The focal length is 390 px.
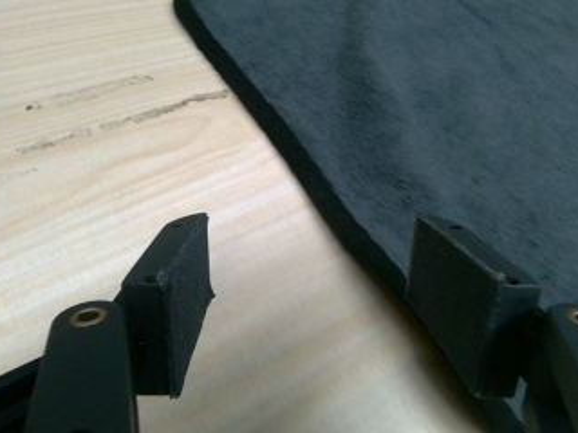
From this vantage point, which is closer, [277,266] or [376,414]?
[376,414]

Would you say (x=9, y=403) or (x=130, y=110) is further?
(x=130, y=110)

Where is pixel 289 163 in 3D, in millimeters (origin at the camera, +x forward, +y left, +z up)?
(173, 0, 23)

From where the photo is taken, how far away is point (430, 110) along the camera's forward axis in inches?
8.04

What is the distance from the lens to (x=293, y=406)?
0.121 metres

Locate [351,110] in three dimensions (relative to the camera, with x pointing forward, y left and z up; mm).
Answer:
(194, -31, 52)

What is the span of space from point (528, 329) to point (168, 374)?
0.066 metres

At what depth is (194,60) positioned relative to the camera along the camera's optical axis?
201 mm

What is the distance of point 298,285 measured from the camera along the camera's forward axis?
0.142 meters

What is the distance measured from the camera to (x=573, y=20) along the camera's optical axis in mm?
286

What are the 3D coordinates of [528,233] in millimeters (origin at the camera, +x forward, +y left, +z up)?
(171, -103, -7)

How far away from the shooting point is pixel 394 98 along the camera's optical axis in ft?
0.673

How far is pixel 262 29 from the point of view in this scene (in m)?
0.223

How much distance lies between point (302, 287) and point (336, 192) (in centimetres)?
4.6

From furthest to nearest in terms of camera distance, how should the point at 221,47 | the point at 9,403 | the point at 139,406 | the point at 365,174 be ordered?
the point at 221,47
the point at 365,174
the point at 139,406
the point at 9,403

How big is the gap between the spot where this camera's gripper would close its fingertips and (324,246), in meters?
0.040

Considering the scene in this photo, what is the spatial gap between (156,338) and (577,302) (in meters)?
0.162

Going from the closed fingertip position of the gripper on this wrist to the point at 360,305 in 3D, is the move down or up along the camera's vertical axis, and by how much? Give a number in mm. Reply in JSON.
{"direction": "down", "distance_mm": 25}

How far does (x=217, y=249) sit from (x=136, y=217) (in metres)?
0.034

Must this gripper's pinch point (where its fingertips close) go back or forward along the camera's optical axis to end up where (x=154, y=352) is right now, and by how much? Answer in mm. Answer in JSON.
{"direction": "back", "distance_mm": 43}

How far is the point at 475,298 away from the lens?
77 millimetres

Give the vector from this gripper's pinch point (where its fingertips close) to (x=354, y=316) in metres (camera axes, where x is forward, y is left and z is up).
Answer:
(0.026, -0.017, -0.028)

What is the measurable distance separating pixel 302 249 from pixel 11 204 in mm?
110

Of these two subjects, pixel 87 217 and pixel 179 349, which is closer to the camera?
pixel 179 349

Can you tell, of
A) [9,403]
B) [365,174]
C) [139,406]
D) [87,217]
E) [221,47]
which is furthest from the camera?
[221,47]

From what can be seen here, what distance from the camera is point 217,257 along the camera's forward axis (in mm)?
144
